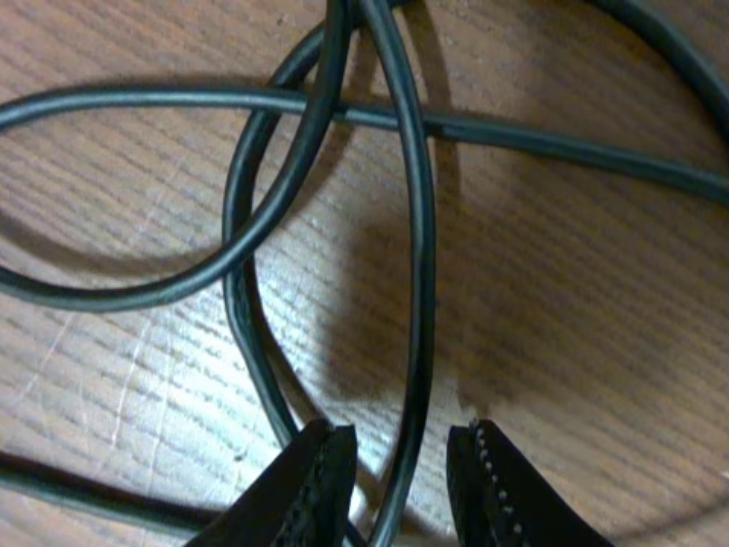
Prompt: Need depth of the spot at pixel column 447, row 476 from the camera. Measure in cm. Answer in a sentence.
Response: I'd say 10.9 cm.

Prompt: Find out if the spot at pixel column 489, row 114 is farther than 3.9 cm from the camera
Write 1 for yes and 0 for no.
Response: 1

Prompt: Camera-to-spot at pixel column 342, row 143 range in cm? Tell me briefly.
Response: 10.0 cm from the camera.

Prompt: Is the spot at pixel column 73, row 500 more than 25 cm from where the picture was taken? Write 1 for yes and 0 for no.
Response: 0

Prompt: Can you estimate how far the spot at pixel column 73, row 500 is from the spot at pixel column 447, row 476 in cm? Tell me briefly.
Response: Straight line: 8.6 cm.

Prompt: What's the depth of the spot at pixel column 544, row 254 in this frame in cm? Tell me briefly.
Response: 10.0 cm, roughly.

Prompt: what depth is the spot at pixel column 669, row 514 at
Measure in cm. Tell me briefly.
Response: Looks like 10.7 cm.

Prompt: Guess how far the spot at pixel column 444, row 412 is from the lens. Measure in cm. Tell me briefly.
Response: Somewhere near 10.8 cm.

